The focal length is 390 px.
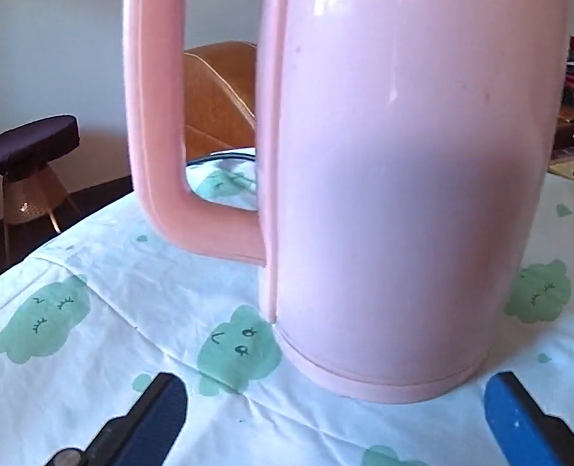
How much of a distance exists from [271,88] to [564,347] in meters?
0.216

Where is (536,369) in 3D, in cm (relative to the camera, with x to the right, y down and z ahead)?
(13.9, 7.5, 17.7)

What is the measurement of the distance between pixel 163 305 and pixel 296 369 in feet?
0.292

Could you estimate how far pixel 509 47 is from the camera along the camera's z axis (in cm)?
9.9

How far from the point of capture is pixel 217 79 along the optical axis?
107.9cm

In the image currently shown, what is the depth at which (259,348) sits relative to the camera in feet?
0.680

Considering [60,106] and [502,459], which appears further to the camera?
[60,106]

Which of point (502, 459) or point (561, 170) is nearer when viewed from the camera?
point (502, 459)

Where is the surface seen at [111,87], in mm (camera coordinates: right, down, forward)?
(-967, -800, 1878)

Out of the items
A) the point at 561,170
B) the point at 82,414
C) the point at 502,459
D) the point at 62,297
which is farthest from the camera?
the point at 561,170

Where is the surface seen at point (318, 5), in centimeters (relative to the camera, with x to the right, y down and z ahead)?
(0.8, -7.4, 11.1)

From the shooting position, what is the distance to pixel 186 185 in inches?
6.67

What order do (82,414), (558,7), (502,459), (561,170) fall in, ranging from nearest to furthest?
(558,7), (502,459), (82,414), (561,170)

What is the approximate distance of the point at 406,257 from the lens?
140 mm

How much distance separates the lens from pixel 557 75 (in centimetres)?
11.3

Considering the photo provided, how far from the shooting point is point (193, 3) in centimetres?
188.1

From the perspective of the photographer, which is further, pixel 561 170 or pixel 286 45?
pixel 561 170

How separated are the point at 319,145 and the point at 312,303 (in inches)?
2.77

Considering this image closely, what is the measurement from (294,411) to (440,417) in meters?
0.070

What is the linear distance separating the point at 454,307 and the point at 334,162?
0.078 meters

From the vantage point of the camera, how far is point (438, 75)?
106 mm

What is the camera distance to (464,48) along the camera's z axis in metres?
0.100

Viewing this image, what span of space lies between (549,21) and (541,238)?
0.189m
